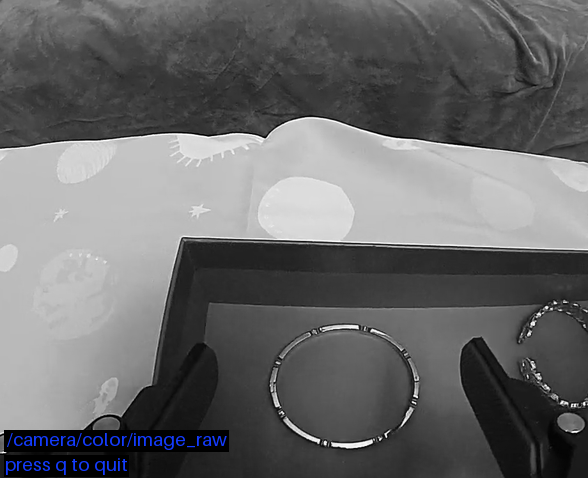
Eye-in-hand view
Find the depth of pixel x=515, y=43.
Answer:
0.546 metres
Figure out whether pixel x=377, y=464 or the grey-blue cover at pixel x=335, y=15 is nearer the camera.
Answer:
pixel x=377, y=464
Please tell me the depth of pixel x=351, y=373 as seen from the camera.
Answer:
0.157 metres
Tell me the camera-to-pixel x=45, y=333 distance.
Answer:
0.164 metres
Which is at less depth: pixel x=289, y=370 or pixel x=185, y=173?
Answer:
pixel x=289, y=370
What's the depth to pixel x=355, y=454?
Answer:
0.138 metres
